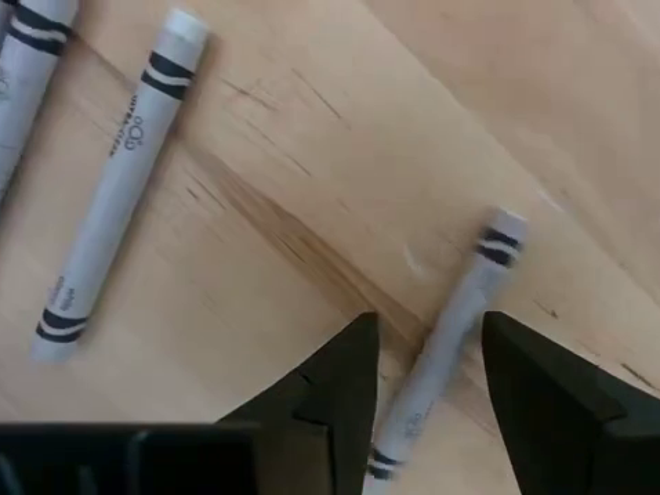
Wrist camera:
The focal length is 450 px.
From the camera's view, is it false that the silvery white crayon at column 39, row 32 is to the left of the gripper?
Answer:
No.
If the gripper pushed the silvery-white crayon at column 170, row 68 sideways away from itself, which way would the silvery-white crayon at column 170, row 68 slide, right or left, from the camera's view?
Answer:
Left.
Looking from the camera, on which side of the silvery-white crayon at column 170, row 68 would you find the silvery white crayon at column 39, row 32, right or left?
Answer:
Left.
